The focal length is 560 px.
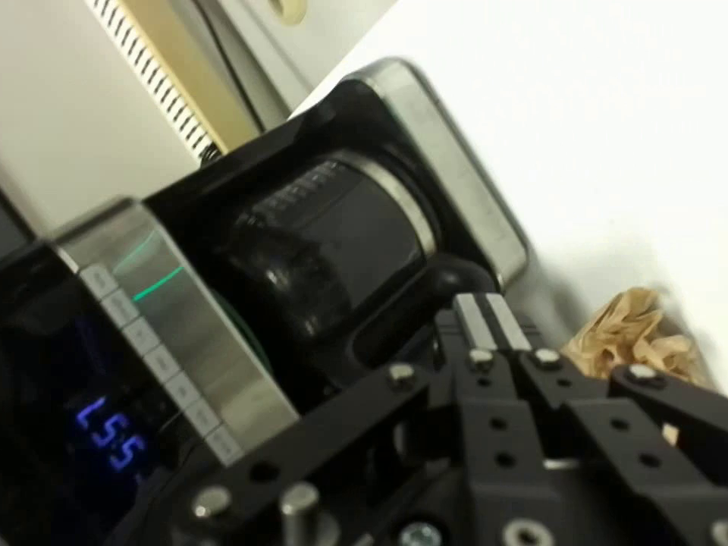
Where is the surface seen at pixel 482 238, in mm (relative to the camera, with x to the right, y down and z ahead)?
(84, -25, 393)

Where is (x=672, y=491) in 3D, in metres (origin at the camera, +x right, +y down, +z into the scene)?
(0.045, 0.032, 0.080)

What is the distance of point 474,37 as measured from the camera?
0.355 m

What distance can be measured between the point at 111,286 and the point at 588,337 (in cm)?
26.9

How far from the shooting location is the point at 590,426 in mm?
98

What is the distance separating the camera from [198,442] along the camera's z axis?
27.0 cm

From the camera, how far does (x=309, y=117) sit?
40.9 cm

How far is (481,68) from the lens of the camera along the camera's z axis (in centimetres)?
36.4

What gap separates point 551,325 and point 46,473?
0.357 meters

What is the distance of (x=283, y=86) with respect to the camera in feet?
2.310

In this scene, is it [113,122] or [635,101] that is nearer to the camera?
[635,101]

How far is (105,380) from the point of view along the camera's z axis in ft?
0.841

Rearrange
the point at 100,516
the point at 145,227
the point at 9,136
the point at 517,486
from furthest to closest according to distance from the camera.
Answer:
the point at 9,136, the point at 145,227, the point at 100,516, the point at 517,486

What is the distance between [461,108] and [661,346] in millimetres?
208

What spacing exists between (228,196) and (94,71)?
0.393 m

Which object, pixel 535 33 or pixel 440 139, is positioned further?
pixel 440 139

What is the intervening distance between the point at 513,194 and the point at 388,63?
0.129 meters

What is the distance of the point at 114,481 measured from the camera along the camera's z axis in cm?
24.9

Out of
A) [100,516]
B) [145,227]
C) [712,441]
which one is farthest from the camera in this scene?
[145,227]

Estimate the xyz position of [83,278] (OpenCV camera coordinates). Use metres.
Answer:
(-0.130, 0.003, 0.261)

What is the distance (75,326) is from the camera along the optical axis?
0.838 feet

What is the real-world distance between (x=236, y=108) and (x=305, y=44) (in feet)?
0.356
